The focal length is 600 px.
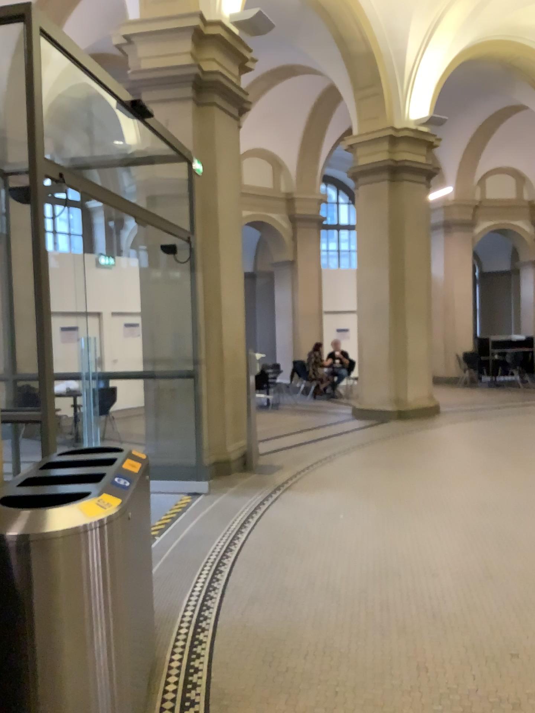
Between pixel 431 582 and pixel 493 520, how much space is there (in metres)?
1.26

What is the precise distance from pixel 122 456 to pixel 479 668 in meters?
1.87

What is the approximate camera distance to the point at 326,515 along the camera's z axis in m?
4.89

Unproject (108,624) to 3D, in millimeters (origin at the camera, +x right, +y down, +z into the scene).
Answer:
(-523, 882, 1970)

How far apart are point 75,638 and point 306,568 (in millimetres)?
2233

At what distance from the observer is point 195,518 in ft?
16.1

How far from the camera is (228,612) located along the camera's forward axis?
3.28 m

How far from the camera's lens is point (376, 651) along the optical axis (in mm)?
2859

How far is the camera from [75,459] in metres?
2.62

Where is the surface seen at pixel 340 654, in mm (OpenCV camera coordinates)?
(337, 1418, 2844)

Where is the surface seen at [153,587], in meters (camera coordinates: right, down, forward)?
(-0.69, 1.40, 3.61)

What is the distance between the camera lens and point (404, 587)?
139 inches

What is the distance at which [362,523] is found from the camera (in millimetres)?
4664

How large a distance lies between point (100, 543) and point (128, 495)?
1.71 feet

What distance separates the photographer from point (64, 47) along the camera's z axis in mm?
3469

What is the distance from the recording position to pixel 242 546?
4.28m
